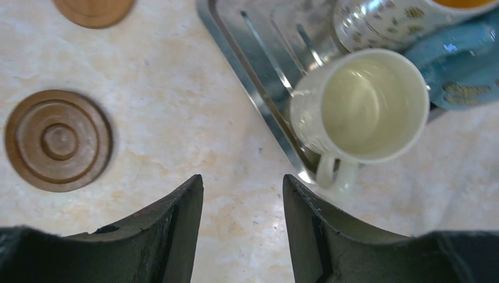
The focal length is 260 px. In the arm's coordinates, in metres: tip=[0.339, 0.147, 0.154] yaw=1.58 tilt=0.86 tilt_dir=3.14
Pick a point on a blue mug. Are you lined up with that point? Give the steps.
Blue mug: at (465, 65)
Where the gripper would land, going straight down: (242, 160)
Gap right in the image ≈ 0.176 m
Gap up in the image ≈ 0.084 m
Image right, in the arm's axes = (cos(yaw), sin(yaw)) = (cos(1.58), sin(1.58)) = (-0.009, 1.000)
Image up, in the arm's axes = (-sin(yaw), cos(yaw)) = (-1.000, -0.009)
Move = gap right × image right + gap up × image up = 0.176 × (-0.009, 1.000) + 0.084 × (-1.000, -0.009) = (-0.086, 0.175) m
New position = tip + move = (0.339, 0.147) + (-0.086, 0.175) = (0.253, 0.322) m
Length of the move = √((-0.086)² + 0.175²) = 0.195 m
Lined up (within 0.02 m)? 0.195 ≥ 0.02, so no
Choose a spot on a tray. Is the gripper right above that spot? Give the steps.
Tray: at (247, 76)
Where the gripper would land, going straight down: (242, 160)
Gap right in the image ≈ 0.005 m
Gap up in the image ≈ 0.092 m
Image right, in the arm's axes = (cos(yaw), sin(yaw)) = (cos(1.58), sin(1.58)) = (-0.009, 1.000)
Image up, in the arm's axes = (-sin(yaw), cos(yaw)) = (-1.000, -0.009)
Move = gap right × image right + gap up × image up = 0.005 × (-0.009, 1.000) + 0.092 × (-1.000, -0.009) = (-0.092, 0.004) m
New position = tip + move = (0.339, 0.147) + (-0.092, 0.004) = (0.247, 0.151) m
Length of the move = √((-0.092)² + 0.004²) = 0.092 m
Lined up (within 0.02 m)? 0.092 ≥ 0.02, so no
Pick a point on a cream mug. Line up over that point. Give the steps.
Cream mug: at (365, 106)
Where the gripper would land, going straight down: (242, 160)
Gap right in the image ≈ 0.134 m
Gap up in the image ≈ 0.062 m
Image right, in the arm's axes = (cos(yaw), sin(yaw)) = (cos(1.58), sin(1.58)) = (-0.009, 1.000)
Image up, in the arm's axes = (-sin(yaw), cos(yaw)) = (-1.000, -0.009)
Move = gap right × image right + gap up × image up = 0.134 × (-0.009, 1.000) + 0.062 × (-1.000, -0.009) = (-0.063, 0.133) m
New position = tip + move = (0.339, 0.147) + (-0.063, 0.133) = (0.276, 0.280) m
Length of the move = √((-0.063)² + 0.133²) = 0.147 m
Lined up before moving (within 0.02 m)? 0.147 ≥ 0.02, so no
